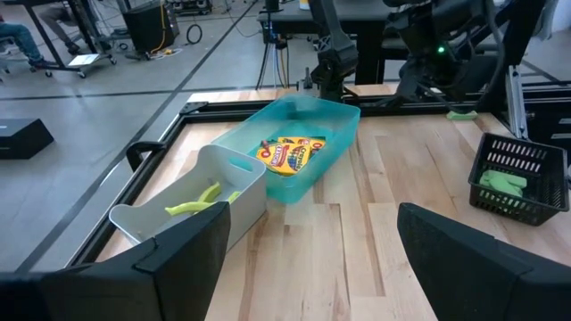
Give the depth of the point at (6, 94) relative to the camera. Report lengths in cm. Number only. 326.2
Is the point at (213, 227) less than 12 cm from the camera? yes
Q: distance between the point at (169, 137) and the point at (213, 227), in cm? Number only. 61.5
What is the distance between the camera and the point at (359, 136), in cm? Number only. 62.9
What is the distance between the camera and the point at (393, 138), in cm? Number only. 61.3
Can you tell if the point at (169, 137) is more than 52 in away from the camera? no
